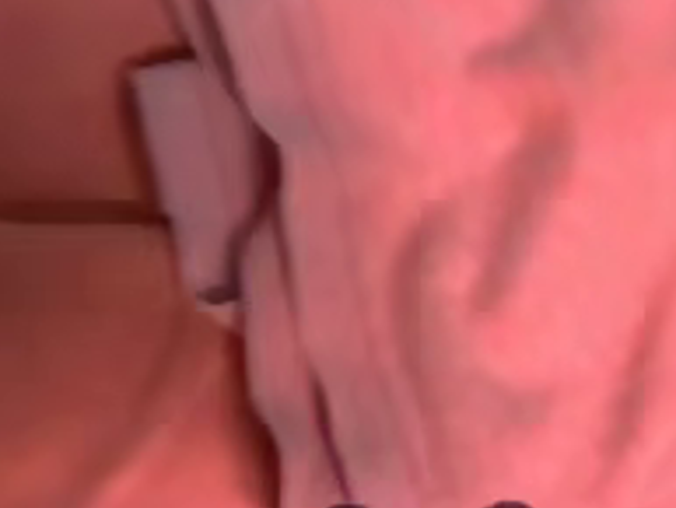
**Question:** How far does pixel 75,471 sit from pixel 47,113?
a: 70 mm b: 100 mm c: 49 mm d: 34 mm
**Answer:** a: 70 mm

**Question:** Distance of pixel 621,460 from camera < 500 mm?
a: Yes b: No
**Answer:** a: Yes

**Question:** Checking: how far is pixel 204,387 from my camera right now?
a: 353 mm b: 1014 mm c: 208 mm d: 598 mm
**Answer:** c: 208 mm

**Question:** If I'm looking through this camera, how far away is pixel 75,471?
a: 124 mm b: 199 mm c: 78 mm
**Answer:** b: 199 mm

